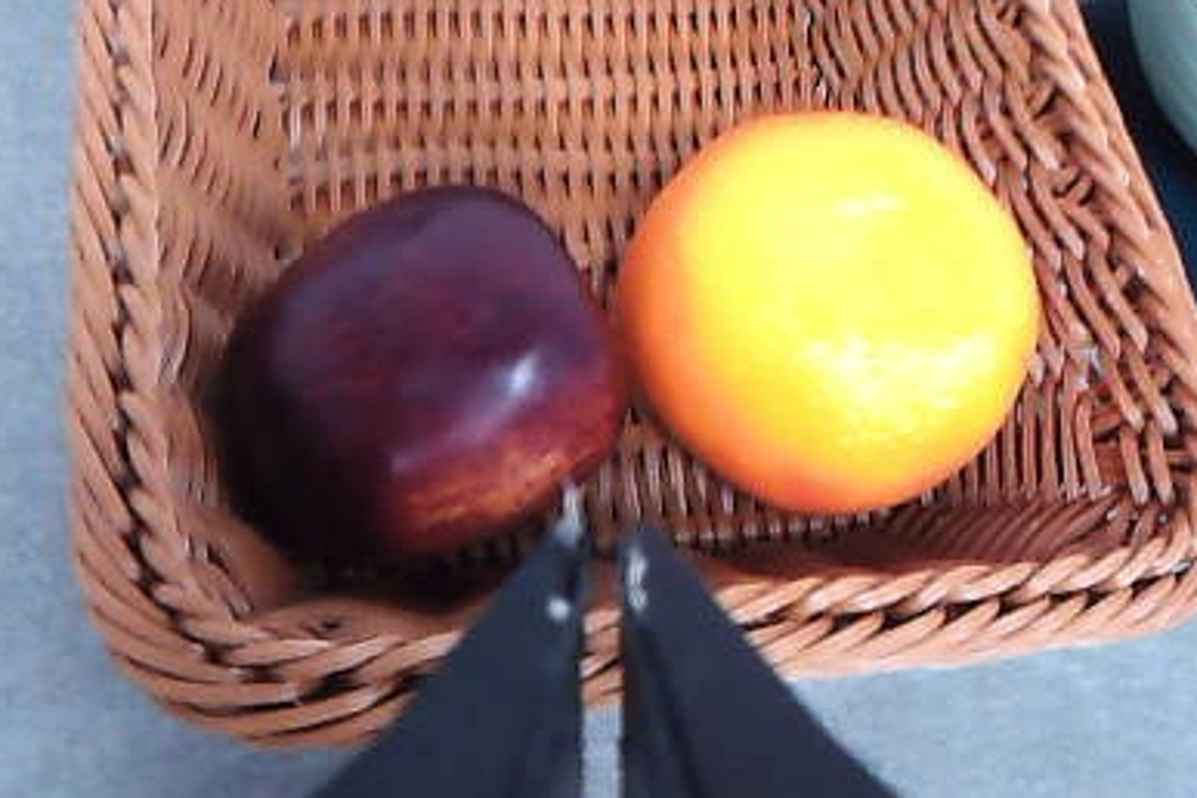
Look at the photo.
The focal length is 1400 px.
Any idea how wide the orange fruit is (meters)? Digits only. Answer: 0.073
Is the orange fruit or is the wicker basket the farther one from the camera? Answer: wicker basket
